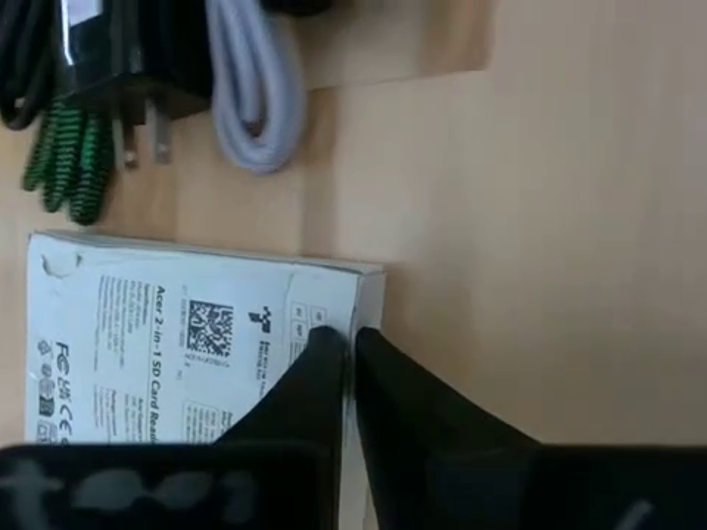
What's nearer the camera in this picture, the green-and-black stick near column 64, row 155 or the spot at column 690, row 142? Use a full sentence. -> The nearer to the camera, of the green-and-black stick near column 64, row 155 and the spot at column 690, row 142, is the spot at column 690, row 142.
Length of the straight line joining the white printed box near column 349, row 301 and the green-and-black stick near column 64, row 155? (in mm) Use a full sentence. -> The real-world distance between the white printed box near column 349, row 301 and the green-and-black stick near column 64, row 155 is approximately 101 mm.
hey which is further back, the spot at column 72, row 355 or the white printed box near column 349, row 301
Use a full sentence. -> Of the pair the spot at column 72, row 355 and the white printed box near column 349, row 301, the one farther out is the spot at column 72, row 355.
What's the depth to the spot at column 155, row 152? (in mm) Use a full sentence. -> The depth of the spot at column 155, row 152 is 122 mm.
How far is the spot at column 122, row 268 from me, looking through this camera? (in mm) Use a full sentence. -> From where the picture was taken, the spot at column 122, row 268 is about 120 mm away.
